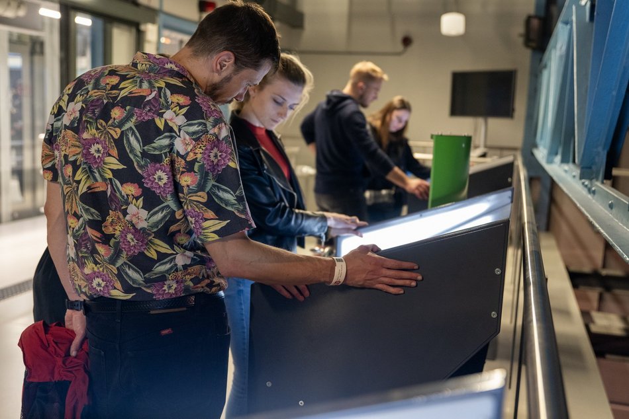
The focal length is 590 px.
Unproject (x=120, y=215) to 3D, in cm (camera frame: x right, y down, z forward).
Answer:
(-38, 1, 114)

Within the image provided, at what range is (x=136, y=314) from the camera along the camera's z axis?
1192mm

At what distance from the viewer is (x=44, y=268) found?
1.56 meters

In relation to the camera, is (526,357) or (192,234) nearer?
(526,357)

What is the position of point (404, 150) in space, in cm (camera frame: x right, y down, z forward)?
(57, -38, 375)

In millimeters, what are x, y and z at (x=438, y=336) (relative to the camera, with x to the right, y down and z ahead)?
(241, 247, 1146)

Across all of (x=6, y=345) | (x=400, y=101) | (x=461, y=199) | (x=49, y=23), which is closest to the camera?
(x=461, y=199)

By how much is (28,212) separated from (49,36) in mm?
1690

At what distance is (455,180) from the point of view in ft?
6.63

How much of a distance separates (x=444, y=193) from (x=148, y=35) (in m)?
4.83

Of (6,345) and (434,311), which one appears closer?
(434,311)

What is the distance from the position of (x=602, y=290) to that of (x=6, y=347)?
3774 mm

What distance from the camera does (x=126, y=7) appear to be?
223 inches

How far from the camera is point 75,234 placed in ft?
3.98

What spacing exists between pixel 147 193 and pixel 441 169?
3.80 ft

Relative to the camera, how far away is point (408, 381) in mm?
1162

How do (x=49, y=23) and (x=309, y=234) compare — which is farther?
(x=49, y=23)

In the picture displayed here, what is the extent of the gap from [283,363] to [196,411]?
8.5 inches

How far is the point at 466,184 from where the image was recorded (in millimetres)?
2080

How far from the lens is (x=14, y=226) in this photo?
18.1 ft

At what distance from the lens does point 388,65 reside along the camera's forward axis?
8734mm

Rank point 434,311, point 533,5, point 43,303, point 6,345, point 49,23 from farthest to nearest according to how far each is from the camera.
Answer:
1. point 533,5
2. point 49,23
3. point 6,345
4. point 43,303
5. point 434,311

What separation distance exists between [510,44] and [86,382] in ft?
26.1
